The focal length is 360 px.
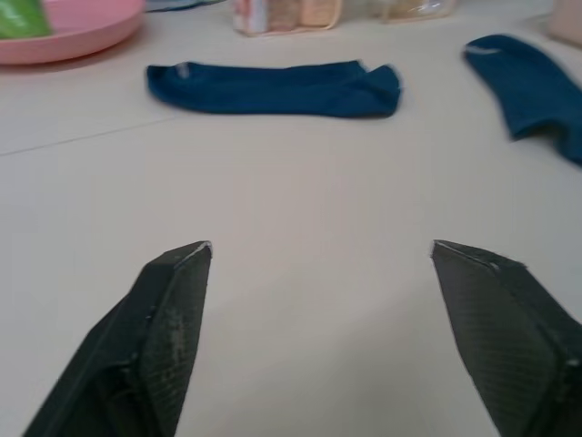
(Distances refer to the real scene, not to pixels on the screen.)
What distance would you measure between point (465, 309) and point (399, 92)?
0.222 m

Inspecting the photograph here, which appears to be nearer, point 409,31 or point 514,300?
point 514,300

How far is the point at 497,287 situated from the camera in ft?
0.230

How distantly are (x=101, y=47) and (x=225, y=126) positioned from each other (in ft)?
0.551

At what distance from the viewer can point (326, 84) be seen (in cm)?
28.9

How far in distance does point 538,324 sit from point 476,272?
0.062ft

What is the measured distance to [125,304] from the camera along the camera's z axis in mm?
65

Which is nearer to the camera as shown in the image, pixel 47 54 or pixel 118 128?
pixel 118 128

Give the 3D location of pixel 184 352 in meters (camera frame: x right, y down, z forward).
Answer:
(-0.021, 0.027, 0.073)

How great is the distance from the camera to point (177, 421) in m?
0.068

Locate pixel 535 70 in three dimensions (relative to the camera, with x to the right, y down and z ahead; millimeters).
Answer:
(215, -128, 313)

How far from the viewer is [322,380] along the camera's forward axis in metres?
0.100

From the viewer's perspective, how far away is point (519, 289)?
67 millimetres

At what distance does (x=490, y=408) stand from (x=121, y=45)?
39.6cm

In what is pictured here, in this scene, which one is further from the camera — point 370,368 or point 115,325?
point 370,368

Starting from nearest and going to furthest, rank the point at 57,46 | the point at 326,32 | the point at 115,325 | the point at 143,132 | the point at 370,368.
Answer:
the point at 115,325
the point at 370,368
the point at 143,132
the point at 57,46
the point at 326,32

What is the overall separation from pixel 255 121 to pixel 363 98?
0.082 m

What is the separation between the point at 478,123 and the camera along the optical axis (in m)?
0.247

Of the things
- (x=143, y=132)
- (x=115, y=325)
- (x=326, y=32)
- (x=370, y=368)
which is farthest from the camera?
(x=326, y=32)

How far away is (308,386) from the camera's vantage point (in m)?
0.098

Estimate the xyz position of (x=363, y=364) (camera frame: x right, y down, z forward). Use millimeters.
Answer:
(21, 42, 102)

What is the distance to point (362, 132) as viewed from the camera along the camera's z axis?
23.7 centimetres

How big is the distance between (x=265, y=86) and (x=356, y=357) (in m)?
0.228
